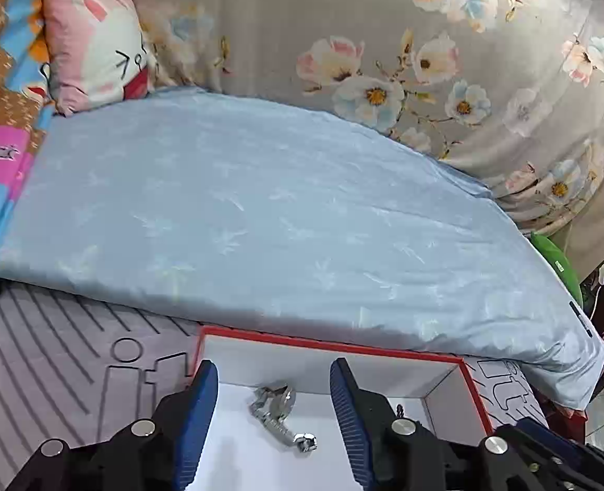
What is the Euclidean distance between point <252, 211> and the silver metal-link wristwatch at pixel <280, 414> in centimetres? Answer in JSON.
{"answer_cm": 24.9}
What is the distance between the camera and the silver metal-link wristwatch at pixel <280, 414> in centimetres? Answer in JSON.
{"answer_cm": 21.0}
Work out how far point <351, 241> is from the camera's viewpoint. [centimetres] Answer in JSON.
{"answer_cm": 41.4}
